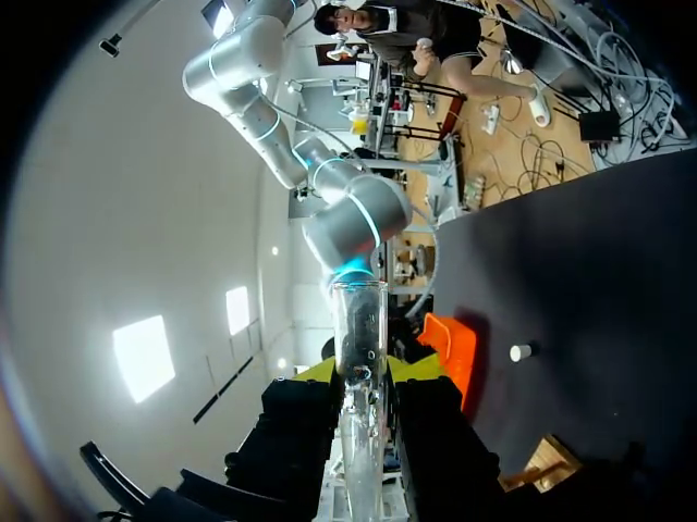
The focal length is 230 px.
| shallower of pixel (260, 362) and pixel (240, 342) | Pixel (240, 342). |
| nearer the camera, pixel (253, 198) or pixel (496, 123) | Pixel (496, 123). |
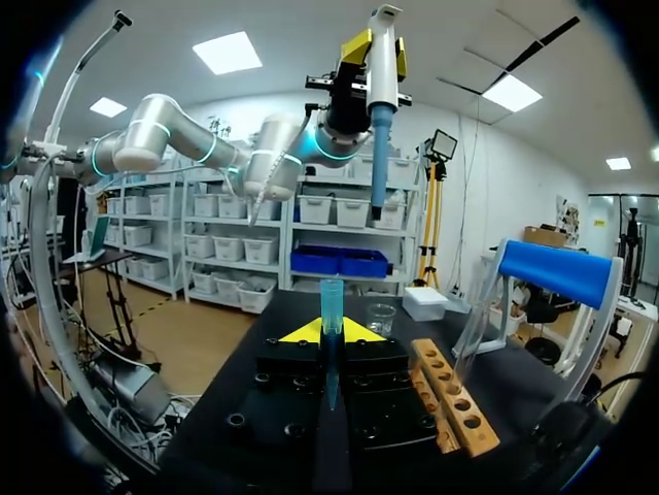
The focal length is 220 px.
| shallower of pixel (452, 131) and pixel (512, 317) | Pixel (512, 317). |
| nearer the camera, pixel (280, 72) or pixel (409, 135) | Pixel (280, 72). |
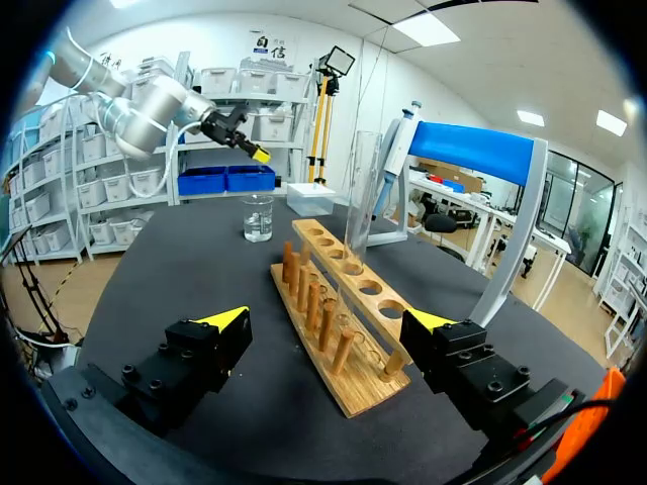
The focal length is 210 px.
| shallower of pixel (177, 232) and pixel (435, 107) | Pixel (177, 232). |
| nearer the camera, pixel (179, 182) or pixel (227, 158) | Pixel (179, 182). |
